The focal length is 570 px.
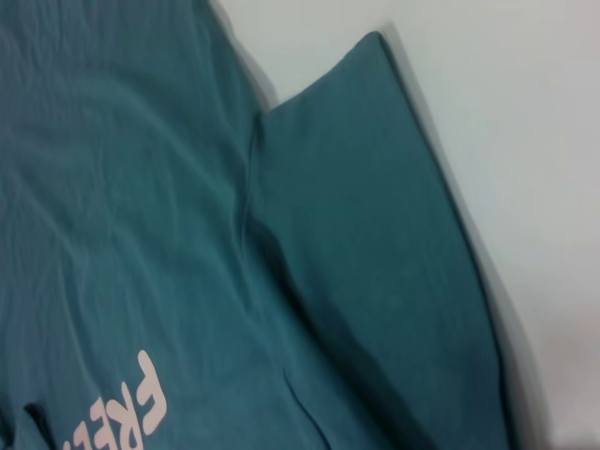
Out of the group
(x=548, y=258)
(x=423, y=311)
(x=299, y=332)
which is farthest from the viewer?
(x=299, y=332)

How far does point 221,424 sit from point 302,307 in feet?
0.305

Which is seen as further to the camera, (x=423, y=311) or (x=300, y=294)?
(x=300, y=294)

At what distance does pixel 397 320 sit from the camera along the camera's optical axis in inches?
8.86

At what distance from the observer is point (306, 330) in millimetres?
255

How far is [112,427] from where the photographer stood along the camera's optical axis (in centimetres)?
40.2

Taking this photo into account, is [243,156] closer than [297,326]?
No

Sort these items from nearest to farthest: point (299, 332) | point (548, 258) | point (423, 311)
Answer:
point (548, 258) < point (423, 311) < point (299, 332)

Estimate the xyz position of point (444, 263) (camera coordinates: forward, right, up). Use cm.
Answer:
(21.0, 5.1, -1.4)

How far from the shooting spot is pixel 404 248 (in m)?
0.224

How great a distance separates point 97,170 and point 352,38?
0.847ft

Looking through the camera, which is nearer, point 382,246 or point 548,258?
point 548,258

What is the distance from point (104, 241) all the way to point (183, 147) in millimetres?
121

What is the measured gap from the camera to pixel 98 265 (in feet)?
1.398

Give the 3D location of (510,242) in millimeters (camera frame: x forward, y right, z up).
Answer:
(194, 70, -5)

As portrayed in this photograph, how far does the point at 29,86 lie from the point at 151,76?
242 mm

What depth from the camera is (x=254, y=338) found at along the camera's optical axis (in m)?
0.287

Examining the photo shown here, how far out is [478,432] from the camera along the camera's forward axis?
0.198 metres

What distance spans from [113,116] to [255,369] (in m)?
0.232

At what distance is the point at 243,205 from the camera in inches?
11.58

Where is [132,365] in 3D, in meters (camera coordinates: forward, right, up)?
(0.383, -0.116, -0.093)

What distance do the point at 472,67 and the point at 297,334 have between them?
0.133 meters

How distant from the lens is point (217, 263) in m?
0.313
